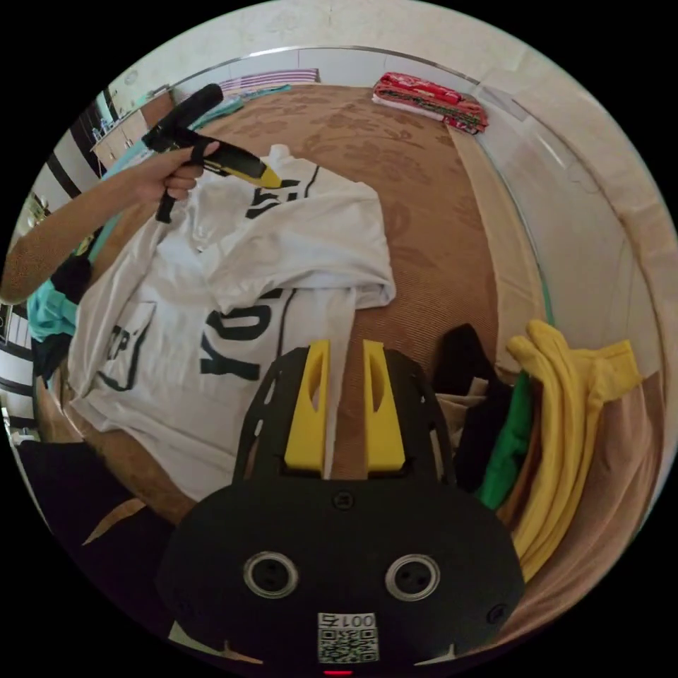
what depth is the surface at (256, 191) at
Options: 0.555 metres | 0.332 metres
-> 0.332 metres
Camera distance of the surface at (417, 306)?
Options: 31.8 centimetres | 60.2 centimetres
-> 31.8 centimetres
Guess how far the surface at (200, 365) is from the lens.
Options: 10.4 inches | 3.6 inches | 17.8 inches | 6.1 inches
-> 10.4 inches
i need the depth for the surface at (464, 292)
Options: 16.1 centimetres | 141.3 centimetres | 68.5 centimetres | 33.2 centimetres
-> 33.2 centimetres
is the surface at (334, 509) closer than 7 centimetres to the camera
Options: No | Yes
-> Yes
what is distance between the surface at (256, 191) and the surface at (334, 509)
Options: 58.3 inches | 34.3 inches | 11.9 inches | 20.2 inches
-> 20.2 inches
